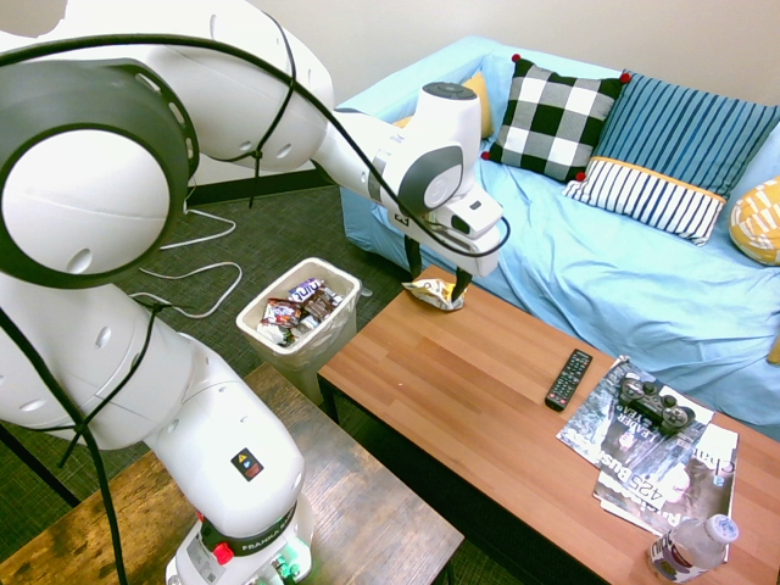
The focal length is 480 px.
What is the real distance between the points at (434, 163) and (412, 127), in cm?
5.5
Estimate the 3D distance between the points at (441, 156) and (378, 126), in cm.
9.1
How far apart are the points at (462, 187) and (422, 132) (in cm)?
11.8
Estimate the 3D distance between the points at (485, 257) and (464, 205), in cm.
8.0
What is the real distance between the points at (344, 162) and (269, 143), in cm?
23.6
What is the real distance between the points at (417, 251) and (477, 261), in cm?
14.2
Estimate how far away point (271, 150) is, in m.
0.356
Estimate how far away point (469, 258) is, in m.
0.701
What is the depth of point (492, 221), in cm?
65.8
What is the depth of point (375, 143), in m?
0.563
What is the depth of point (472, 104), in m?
0.574
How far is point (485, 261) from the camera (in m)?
0.680
